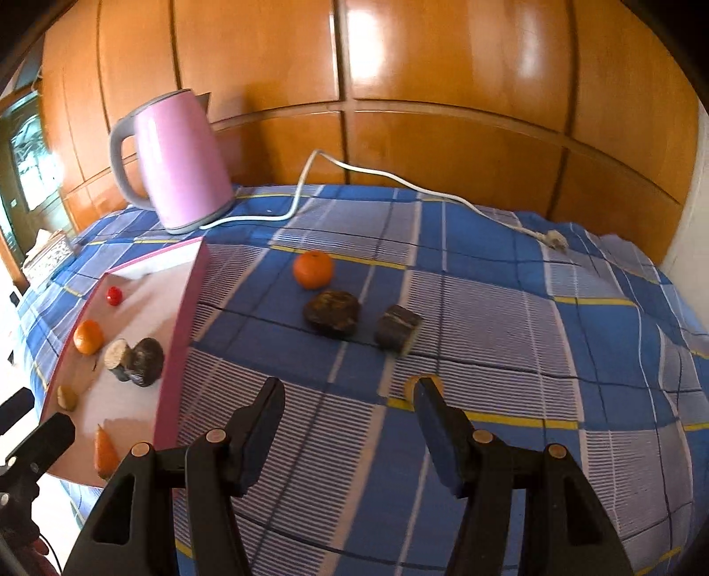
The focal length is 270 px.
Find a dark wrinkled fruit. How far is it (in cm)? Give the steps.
Pixel: (331, 313)
Opposite edges: (304, 307), (358, 318)
Span in pixels = √((358 - 304)² + (318 - 307)²) = 55 px
True span ≈ 4.6 cm
Depth = focal length · true span / span in pixels = 270 · 4.6 / 55 = 22.6 cm
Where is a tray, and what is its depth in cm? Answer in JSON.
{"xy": [161, 285], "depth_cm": 29.0}
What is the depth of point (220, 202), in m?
0.40
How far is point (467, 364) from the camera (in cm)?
20.5
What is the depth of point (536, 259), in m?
0.27
